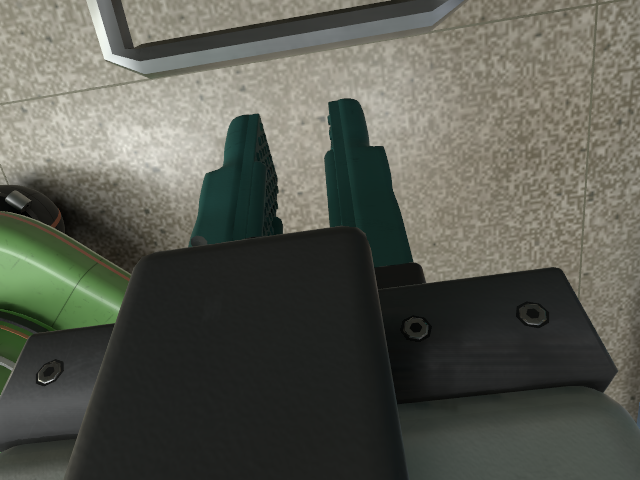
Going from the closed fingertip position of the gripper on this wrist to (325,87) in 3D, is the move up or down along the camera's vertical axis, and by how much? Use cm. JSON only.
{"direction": "up", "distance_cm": 26.1}

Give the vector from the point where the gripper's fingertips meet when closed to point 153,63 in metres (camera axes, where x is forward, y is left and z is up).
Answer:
(0.003, 0.052, 0.028)

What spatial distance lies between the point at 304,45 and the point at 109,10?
0.068 m

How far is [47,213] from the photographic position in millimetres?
867

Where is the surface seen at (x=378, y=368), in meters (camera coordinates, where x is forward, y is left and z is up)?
(0.043, -0.006, -0.012)

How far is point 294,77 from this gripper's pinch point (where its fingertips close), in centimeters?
75.4

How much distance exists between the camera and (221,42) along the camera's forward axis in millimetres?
154

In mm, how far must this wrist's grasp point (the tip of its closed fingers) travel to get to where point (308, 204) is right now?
793

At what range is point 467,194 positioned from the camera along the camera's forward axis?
0.929 metres

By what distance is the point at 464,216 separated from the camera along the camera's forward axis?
0.947 meters

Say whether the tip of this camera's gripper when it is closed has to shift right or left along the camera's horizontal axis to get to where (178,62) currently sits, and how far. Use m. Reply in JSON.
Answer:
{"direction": "left", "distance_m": 0.044}

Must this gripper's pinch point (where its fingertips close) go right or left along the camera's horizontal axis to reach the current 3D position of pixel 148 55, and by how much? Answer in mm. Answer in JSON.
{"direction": "left", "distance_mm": 54}

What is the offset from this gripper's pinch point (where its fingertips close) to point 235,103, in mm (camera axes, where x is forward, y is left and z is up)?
(720, 160, 235)

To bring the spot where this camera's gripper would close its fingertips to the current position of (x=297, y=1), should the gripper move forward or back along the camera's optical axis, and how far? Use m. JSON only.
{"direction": "forward", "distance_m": 0.653}

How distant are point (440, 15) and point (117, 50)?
0.369 feet

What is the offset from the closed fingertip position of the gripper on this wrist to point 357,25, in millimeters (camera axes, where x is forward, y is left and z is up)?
(-4, -19, 39)

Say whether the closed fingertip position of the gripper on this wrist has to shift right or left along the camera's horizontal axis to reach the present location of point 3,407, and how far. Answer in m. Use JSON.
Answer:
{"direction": "left", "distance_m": 0.044}

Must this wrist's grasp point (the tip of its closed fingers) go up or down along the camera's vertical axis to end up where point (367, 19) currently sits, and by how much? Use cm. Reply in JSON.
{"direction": "up", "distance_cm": 4.1}

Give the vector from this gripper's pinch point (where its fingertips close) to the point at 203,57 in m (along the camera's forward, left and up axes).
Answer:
(0.002, 0.034, 0.030)
